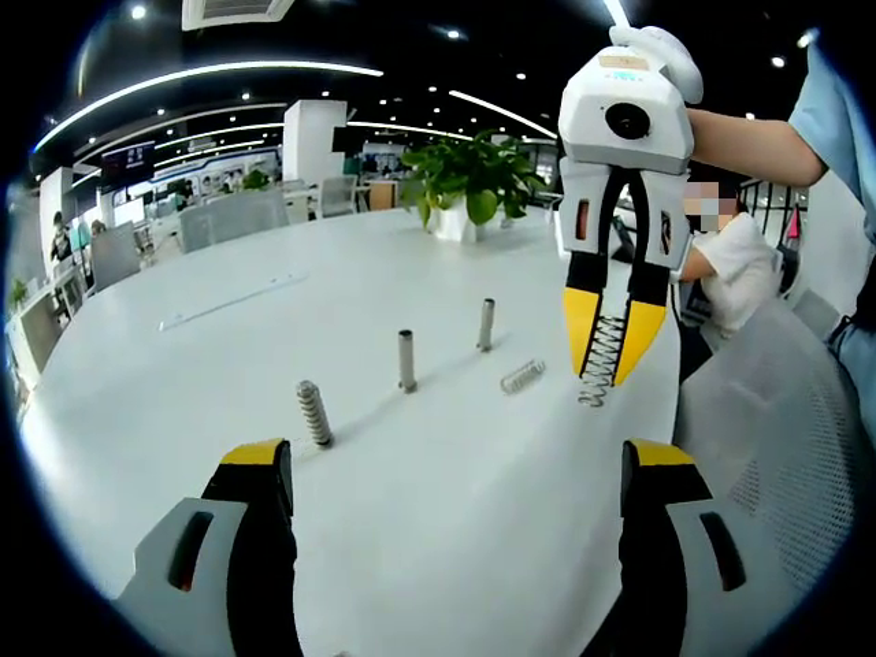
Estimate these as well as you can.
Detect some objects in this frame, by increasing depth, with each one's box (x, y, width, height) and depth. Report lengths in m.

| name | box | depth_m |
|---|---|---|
| metal pin | [398, 330, 19, 64] | 0.224 |
| metal pin | [476, 298, 19, 55] | 0.310 |
| green potted plant | [402, 130, 143, 111] | 0.612 |
| gray mesh chair | [179, 189, 111, 64] | 0.800 |
| green potted plant | [242, 168, 28, 22] | 2.293 |
| gray mesh chair | [318, 175, 39, 44] | 2.824 |
| black monitor | [331, 127, 33, 29] | 3.100 |

